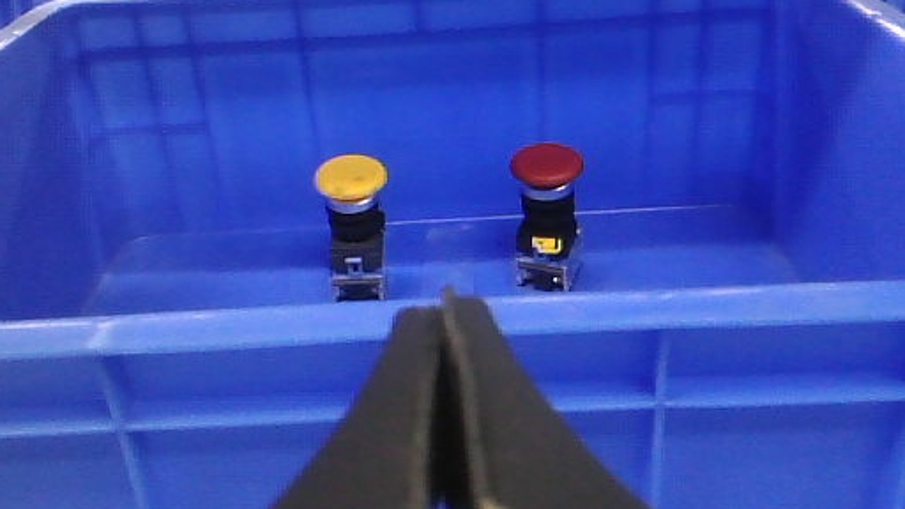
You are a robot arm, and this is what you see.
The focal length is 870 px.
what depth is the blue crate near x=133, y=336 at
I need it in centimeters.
It's about 21.5 cm away.

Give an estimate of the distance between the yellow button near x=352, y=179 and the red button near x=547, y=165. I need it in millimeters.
It comes to 104 mm.

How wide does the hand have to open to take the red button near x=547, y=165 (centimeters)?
About 3.8 cm.

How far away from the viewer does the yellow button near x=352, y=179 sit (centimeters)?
It's roughly 46.5 cm from the lens.

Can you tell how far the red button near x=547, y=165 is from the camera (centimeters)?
I'd say 46.4 cm.

